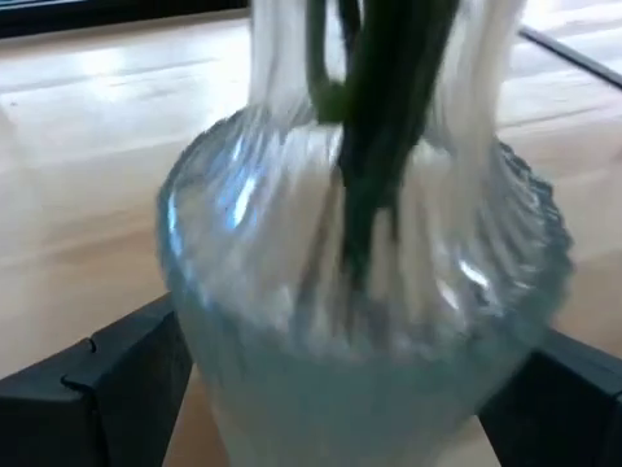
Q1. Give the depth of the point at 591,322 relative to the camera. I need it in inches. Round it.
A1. 7 inches.

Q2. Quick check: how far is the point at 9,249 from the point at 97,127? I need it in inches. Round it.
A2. 4 inches.

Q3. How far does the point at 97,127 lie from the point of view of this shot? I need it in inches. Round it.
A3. 9 inches.

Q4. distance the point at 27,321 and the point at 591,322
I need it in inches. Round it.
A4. 9 inches.

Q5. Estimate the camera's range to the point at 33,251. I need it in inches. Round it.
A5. 7 inches.

